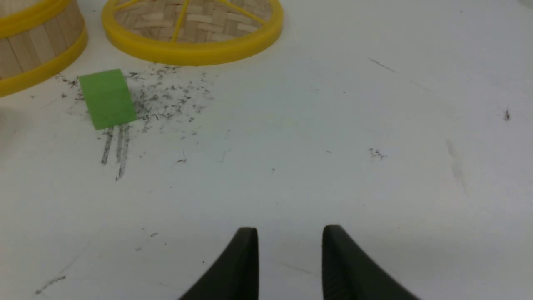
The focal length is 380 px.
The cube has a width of 3.5 cm.
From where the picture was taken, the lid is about 41.5 cm away.
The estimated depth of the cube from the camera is 31.2 cm.
